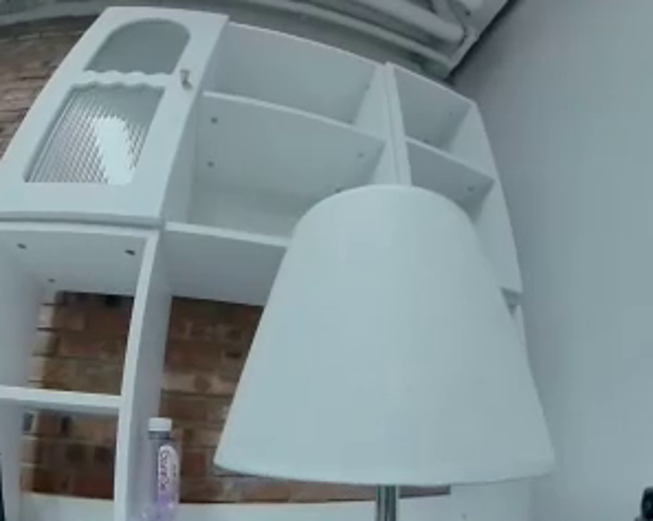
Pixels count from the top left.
[request] Does the surface at (108, 203) appear closer to the camera than the surface at (372, 240) in this picture?
[reply] no
[request] Tell me the distance between the surface at (618, 436) and the surface at (108, 203).
[reply] 115.0 cm
[request] What is the distance between the surface at (449, 100) and the surface at (372, 240), measured point to point?
[reply] 95.5 cm
[request] When you look at this picture and think about how far things are from the camera, which would you say is nearer, the surface at (212, 456) or the surface at (278, 179)?
[reply] the surface at (212, 456)
[request] Distance of the surface at (278, 179) relative to the surface at (295, 207)?
[reply] 8.3 cm
[request] Where along the depth axis is the surface at (295, 207), counting from the camera?
[reply] 86.8 cm
